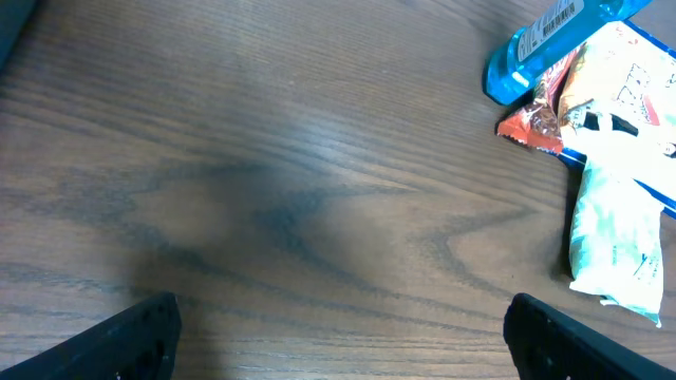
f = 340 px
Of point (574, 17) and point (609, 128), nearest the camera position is point (574, 17).
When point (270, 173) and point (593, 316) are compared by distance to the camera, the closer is point (270, 173).
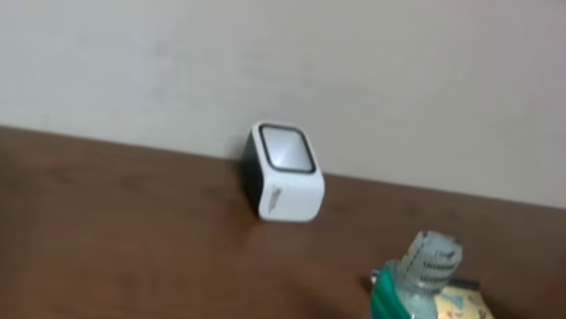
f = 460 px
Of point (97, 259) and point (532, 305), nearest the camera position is point (97, 259).
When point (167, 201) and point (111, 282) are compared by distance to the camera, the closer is point (111, 282).
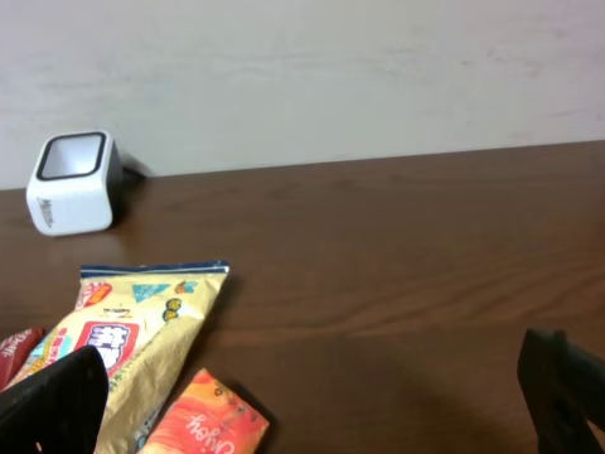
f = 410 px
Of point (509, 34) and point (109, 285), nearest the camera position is point (109, 285).
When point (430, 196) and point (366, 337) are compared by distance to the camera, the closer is point (366, 337).
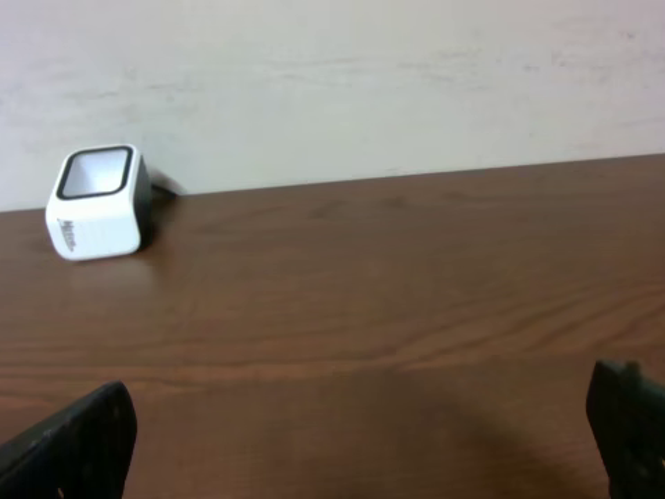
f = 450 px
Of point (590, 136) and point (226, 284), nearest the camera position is point (226, 284).
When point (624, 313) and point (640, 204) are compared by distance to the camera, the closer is point (624, 313).
